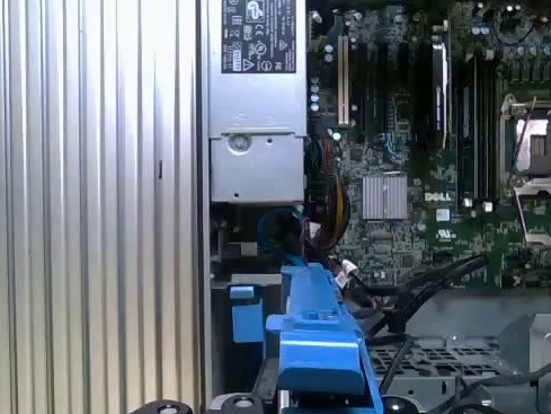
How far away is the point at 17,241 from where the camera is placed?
46.8cm

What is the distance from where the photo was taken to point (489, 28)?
17.27 inches

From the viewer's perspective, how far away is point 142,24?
18.83 inches

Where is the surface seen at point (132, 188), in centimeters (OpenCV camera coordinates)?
(-15.0, -1.8, 46.9)

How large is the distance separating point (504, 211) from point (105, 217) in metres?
0.408

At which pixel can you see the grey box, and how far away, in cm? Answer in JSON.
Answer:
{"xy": [258, 75], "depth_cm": 30.2}

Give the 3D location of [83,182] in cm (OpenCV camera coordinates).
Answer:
(-20.1, -2.6, 46.9)

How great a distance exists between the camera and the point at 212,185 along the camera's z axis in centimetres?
30.1

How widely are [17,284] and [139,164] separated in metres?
0.183

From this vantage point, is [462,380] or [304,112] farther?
[462,380]

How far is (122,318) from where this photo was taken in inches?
18.25

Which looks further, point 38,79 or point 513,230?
point 38,79

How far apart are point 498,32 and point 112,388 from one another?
0.533 m

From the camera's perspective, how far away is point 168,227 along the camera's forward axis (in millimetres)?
468

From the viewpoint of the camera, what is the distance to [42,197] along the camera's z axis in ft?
1.534

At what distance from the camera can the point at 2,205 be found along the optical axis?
18.46 inches

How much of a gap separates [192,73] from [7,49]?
0.196 meters

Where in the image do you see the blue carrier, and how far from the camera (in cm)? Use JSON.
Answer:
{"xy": [326, 390], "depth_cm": 10.4}

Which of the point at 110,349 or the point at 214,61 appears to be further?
the point at 110,349

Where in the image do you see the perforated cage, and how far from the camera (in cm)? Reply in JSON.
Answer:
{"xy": [455, 361], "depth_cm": 40.3}
